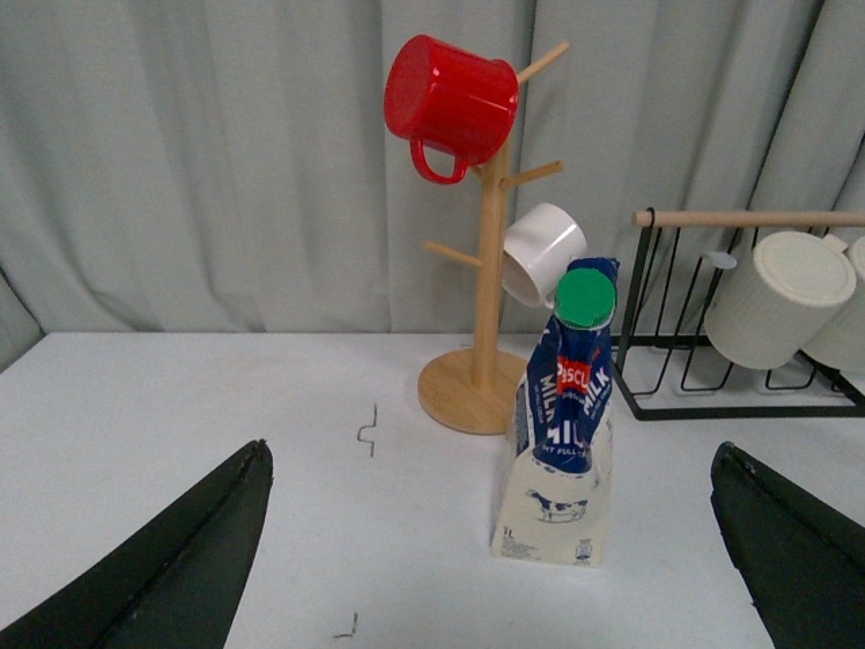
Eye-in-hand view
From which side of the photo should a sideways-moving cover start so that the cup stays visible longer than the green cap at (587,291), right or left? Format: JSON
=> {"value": "right"}
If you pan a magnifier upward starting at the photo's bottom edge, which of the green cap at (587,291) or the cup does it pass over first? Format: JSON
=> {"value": "the green cap"}
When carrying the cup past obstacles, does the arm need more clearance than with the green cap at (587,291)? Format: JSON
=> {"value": "yes"}
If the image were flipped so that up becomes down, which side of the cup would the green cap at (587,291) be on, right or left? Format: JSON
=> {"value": "right"}
